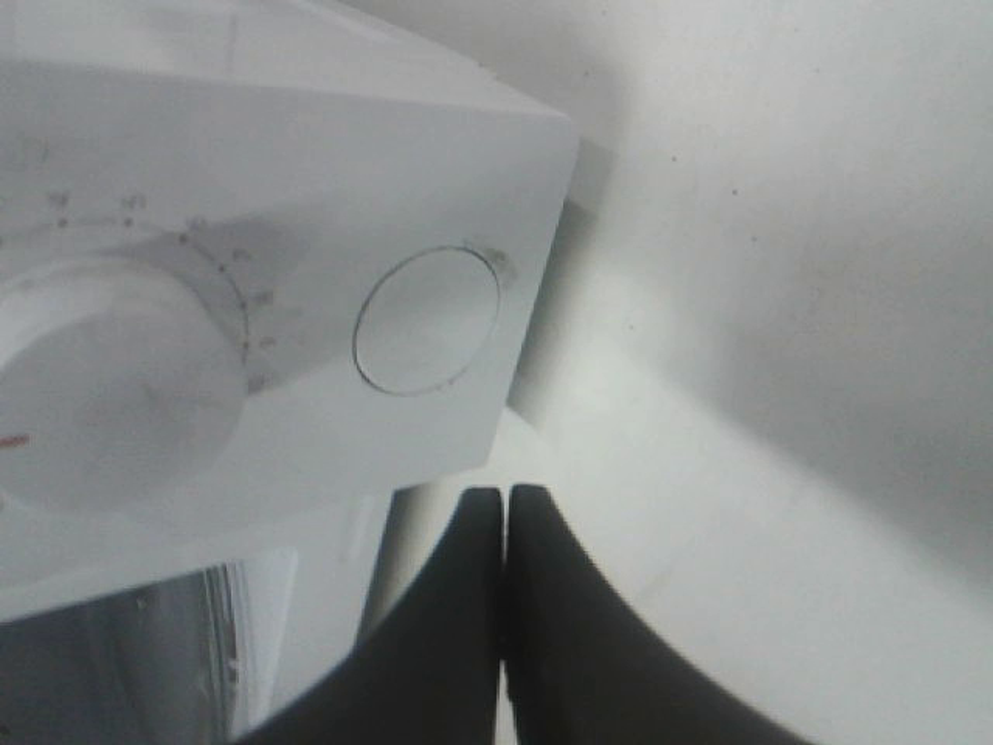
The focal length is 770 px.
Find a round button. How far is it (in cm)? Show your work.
Pixel: (121, 381)
Edges: (122, 259), (122, 503)
Apparent span = 503 − 259 = 244 px
Physical span ≈ 3.7 cm
Distance from the camera = focal length × physical span / apparent span = 770 × 3.7 / 244 = 11.7 cm
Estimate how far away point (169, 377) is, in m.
0.113
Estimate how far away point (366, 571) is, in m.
0.197
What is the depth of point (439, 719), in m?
0.062
